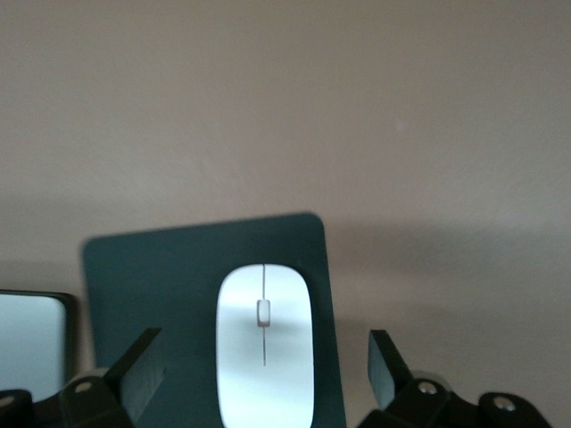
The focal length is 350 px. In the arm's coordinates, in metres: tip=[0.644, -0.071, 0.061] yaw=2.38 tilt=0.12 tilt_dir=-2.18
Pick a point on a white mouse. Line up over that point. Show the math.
White mouse: pixel (265, 343)
Where the gripper would land: (271, 328)
Offset right in the image ≈ -0.004 m
Offset up in the image ≈ -0.009 m
Image right, in the arm's axes = (cos(yaw), sin(yaw)) = (cos(2.38), sin(2.38)) = (-0.724, 0.690)
Image up, in the arm's axes = (-sin(yaw), cos(yaw)) = (-0.690, -0.724)
Move = offset right × image right + offset up × image up = -0.004 × (-0.724, 0.690) + (-0.009) × (-0.690, -0.724) = (0.009, 0.004) m
Goal = tip + move = (0.644, -0.071) + (0.009, 0.004) = (0.653, -0.067) m
Length of the move = √(0.009² + 0.004²) = 0.010 m
Lined up already (within 0.02 m)? 0.010 < 0.02, so yes
